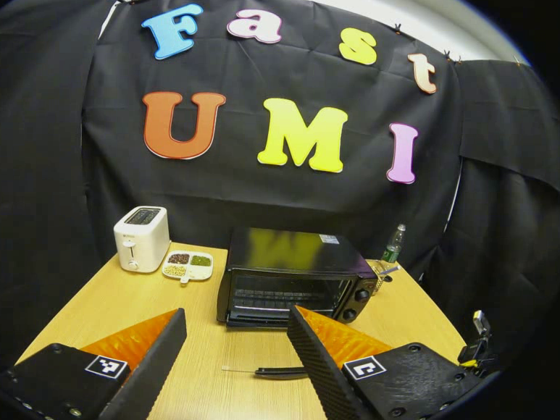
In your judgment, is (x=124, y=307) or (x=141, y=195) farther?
(x=141, y=195)

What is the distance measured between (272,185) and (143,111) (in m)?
0.570

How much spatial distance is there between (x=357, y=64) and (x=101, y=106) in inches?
40.27

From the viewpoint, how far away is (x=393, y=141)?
0.858 metres

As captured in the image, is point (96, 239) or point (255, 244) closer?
point (255, 244)

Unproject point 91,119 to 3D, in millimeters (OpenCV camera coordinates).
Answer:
(-669, -390, 575)

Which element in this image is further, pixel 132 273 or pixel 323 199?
pixel 323 199

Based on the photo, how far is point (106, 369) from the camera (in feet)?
0.151

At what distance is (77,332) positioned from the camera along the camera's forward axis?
0.883 ft

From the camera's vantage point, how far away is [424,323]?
0.500 meters

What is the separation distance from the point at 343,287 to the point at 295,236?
0.614 feet

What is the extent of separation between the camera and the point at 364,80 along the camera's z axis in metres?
0.774

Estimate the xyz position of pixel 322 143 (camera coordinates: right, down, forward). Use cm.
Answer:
(16.6, -28.3, 82.9)

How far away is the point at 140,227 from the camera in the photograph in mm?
515

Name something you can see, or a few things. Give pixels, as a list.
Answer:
- table [216,397]

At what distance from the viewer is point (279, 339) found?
43.5cm

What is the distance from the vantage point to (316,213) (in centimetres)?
88.8

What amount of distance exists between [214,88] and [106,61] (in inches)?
18.51
